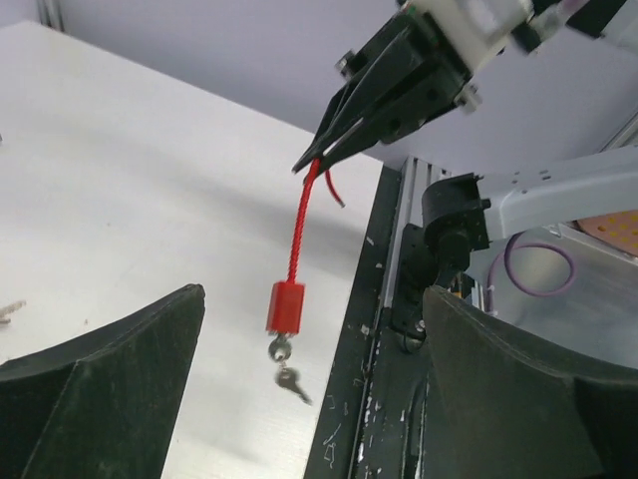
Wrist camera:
(1) Please report the distance between the lens and pixel (449,151). [m] Number only.
Solution: 0.736
(2) Next, the distance between pixel (563,329) and pixel (498,123). [m] Number only.
Solution: 0.364
(3) Which is at less depth: pixel (524,443) or pixel (272,235)?
Solution: pixel (524,443)
(4) Using depth, how far is pixel (524,443) from pixel (272,235) (m)? Number only.
Solution: 0.445
(5) If I drew a straight line from pixel (590,203) to pixel (449,151), how long would it be (m)? Number only.
Solution: 0.381
